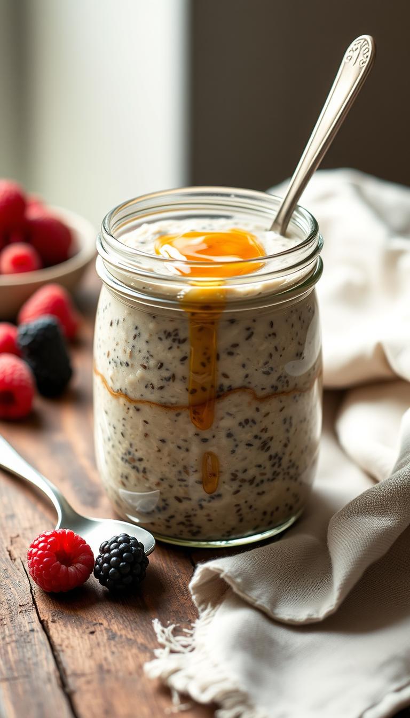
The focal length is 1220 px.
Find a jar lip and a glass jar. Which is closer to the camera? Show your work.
Jar lip: pixel (198, 203), depth ~ 47.2 cm
Glass jar: pixel (206, 374), depth ~ 40.3 cm
Comparison: 40.3 < 47.2
Answer: glass jar
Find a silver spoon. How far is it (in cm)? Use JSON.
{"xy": [328, 123], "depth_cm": 41.9}
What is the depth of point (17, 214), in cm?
61.6
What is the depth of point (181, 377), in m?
0.405
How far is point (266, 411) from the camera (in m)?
0.413
